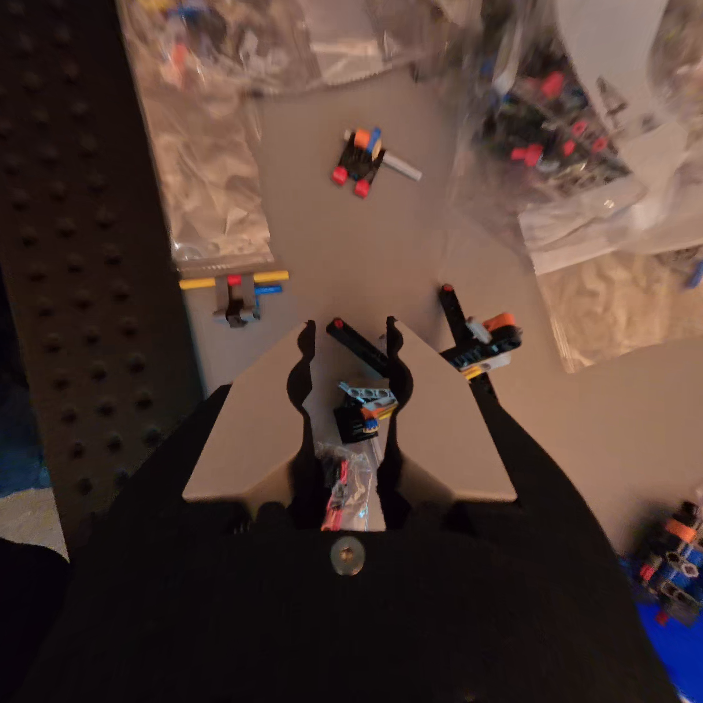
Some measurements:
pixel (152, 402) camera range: 0.175 m
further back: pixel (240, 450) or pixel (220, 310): pixel (220, 310)
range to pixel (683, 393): 0.194 m
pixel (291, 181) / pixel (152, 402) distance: 0.163 m
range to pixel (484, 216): 0.193 m
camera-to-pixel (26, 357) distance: 0.176 m
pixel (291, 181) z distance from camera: 0.193 m
